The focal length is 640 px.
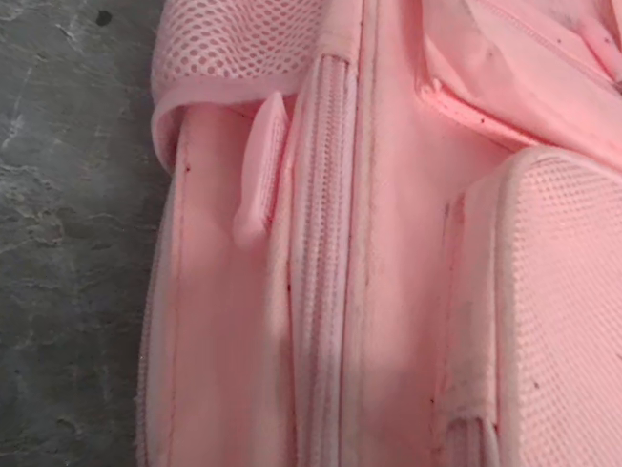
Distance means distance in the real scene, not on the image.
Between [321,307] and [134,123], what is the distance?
4.46 inches

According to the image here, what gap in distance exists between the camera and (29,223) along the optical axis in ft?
0.629

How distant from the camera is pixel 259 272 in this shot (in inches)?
5.84

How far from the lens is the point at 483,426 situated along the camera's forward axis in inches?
4.66

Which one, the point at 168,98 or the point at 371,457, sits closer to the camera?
the point at 371,457

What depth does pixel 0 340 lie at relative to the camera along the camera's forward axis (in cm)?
17.9

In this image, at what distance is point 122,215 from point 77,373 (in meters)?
0.047

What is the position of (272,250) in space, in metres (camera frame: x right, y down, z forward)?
(-0.008, 0.003, 0.144)

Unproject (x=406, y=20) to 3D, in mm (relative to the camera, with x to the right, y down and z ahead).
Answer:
(28, -58, 180)

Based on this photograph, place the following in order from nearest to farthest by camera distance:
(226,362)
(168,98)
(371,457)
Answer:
(371,457) < (226,362) < (168,98)

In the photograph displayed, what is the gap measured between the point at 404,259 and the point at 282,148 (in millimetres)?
39

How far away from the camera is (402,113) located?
0.164 metres

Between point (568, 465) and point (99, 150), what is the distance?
159 mm

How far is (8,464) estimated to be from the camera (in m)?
0.171

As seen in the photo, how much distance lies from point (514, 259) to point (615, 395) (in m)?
0.037

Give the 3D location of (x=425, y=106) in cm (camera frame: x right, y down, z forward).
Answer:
(3.2, -3.3, 17.1)

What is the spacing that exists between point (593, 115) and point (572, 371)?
85 millimetres

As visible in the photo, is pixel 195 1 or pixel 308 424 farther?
pixel 195 1

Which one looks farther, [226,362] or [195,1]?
[195,1]

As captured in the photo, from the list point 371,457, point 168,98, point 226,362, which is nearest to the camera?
point 371,457

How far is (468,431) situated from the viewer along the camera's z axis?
0.394ft

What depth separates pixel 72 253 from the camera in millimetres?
195

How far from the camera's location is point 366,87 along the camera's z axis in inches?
6.29
